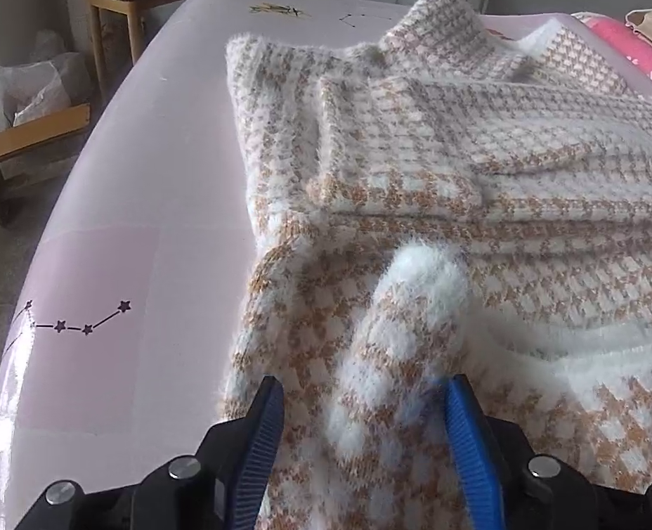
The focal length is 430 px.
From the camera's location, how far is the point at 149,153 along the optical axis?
22.7 centimetres

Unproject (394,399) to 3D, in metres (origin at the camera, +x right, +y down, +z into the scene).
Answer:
(0.018, 0.036, 0.112)

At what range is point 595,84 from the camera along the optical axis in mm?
331

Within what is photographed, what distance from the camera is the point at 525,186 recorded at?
18.5 centimetres

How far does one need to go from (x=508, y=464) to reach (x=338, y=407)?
0.054 metres

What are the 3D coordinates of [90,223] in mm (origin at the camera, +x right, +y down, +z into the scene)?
(-117, -21, 190)

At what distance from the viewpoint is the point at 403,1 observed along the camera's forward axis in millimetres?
1522

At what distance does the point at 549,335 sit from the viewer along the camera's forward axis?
0.153 m

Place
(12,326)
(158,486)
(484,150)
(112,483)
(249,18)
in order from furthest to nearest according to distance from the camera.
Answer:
(249,18)
(484,150)
(12,326)
(112,483)
(158,486)

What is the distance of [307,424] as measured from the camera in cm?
12.1

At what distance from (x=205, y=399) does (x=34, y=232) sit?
925 millimetres

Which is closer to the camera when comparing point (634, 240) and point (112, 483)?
point (112, 483)

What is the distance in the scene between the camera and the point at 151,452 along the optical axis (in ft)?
0.418

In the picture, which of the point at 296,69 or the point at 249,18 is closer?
the point at 296,69

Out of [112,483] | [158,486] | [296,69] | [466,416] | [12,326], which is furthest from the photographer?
[296,69]

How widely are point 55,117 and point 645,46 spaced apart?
1137mm

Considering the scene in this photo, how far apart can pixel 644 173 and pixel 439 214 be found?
0.152 m

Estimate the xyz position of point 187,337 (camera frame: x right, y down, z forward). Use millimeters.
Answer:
(-53, 27, 156)

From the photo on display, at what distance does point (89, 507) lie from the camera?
0.218 ft

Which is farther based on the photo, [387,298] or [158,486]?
[387,298]

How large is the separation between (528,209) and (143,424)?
17.6cm

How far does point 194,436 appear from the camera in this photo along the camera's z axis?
0.133 metres

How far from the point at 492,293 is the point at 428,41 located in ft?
0.781
